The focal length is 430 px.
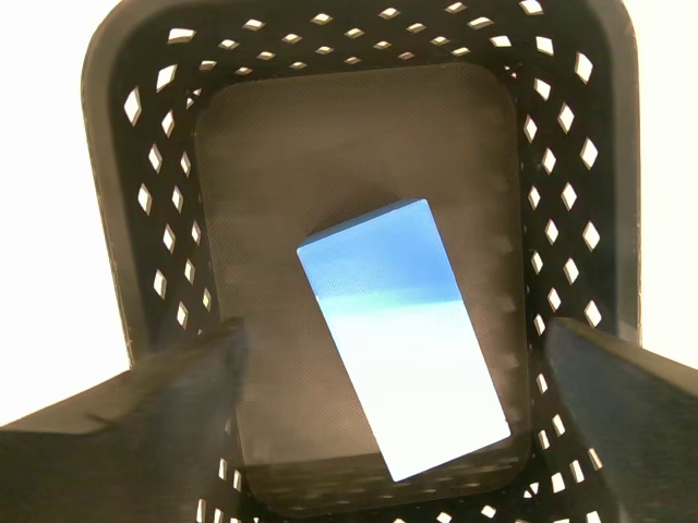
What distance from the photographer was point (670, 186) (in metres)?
0.171

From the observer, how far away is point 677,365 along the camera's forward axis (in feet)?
0.249

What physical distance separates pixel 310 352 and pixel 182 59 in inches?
4.35

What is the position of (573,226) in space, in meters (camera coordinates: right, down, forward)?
(0.068, -0.013, 0.135)

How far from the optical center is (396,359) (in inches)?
5.05

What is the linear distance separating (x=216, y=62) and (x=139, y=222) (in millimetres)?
58

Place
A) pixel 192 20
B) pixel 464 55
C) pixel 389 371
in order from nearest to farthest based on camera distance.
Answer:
pixel 192 20 → pixel 389 371 → pixel 464 55

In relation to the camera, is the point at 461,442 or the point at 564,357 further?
the point at 461,442

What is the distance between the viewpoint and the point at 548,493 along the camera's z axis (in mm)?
165

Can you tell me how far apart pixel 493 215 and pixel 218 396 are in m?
0.123

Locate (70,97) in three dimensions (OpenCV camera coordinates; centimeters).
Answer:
(-10.4, -6.1, 15.2)

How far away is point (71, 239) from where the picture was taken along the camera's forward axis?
0.159 m

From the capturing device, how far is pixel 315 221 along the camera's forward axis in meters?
0.163

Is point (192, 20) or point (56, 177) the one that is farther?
point (56, 177)

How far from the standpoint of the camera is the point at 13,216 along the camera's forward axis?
157 mm

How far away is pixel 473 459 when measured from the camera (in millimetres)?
180

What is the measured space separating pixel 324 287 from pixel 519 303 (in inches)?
3.54

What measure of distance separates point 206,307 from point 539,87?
13.8cm

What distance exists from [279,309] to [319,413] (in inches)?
1.81

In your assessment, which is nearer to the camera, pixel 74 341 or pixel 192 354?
pixel 192 354

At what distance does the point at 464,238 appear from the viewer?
16.7 centimetres

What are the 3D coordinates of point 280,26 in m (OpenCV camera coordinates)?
(-0.022, -0.067, 0.119)

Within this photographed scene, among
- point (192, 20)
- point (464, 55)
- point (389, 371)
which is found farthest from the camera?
point (464, 55)
